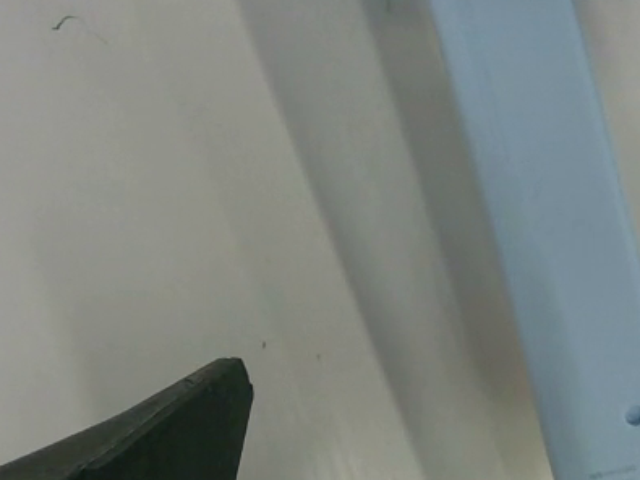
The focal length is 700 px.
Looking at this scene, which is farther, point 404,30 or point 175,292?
point 404,30

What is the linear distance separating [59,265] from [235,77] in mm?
99

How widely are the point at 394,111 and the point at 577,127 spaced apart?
12.6cm

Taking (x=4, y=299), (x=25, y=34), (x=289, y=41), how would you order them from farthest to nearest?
(x=289, y=41) > (x=25, y=34) > (x=4, y=299)

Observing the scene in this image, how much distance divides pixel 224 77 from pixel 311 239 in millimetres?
72

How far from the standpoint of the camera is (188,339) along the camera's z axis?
25.6cm

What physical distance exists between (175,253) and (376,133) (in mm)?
98

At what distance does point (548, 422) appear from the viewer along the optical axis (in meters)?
0.196

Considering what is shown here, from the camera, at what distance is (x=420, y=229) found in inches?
11.62

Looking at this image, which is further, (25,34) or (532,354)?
(25,34)

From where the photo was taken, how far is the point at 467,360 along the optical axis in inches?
11.11

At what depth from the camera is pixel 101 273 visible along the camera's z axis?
0.839 feet

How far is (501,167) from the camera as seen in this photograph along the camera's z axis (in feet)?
0.648

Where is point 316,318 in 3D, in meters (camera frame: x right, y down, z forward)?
(0.000, 0.030, 0.271)

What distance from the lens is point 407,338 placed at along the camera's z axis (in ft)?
0.914

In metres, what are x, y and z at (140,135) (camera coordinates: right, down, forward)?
(-0.063, -0.037, 0.274)

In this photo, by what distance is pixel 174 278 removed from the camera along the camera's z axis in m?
0.261

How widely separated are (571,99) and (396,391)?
0.435 feet

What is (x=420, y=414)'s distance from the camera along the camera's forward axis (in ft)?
0.886

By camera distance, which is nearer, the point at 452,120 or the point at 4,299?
the point at 4,299

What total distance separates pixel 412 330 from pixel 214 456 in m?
0.159

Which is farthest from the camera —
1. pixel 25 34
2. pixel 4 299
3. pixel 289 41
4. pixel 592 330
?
pixel 289 41

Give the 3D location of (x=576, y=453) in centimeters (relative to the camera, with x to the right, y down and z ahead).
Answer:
(7.5, 6.3, 19.3)
